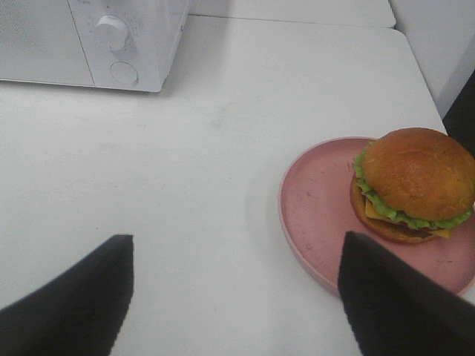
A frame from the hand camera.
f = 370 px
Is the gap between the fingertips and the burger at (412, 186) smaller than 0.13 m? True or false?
False

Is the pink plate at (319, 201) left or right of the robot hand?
Right

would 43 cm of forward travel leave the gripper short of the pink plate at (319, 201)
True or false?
False

